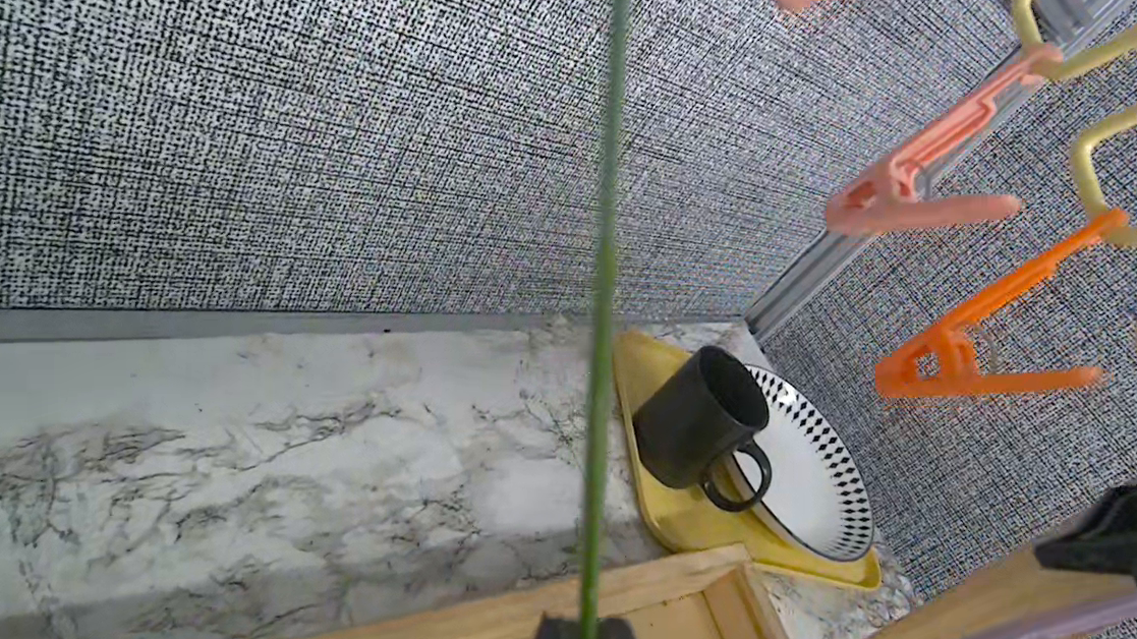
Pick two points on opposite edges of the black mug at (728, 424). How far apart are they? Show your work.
True size ≈ 11.0 cm
Edges: (667, 486), (762, 391)
Size in pixels = √((762 - 667)² + (486 - 391)²) = 134 px
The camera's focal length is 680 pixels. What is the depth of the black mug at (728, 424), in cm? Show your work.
Distance = focal length × true size / size in pixels = 680 × 11.0 / 134 = 55.8 cm
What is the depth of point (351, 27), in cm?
38.4
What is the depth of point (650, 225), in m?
0.672
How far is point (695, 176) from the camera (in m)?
0.649
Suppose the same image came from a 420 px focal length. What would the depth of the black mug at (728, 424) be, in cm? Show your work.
Distance = focal length × true size / size in pixels = 420 × 11.0 / 134 = 34.5 cm
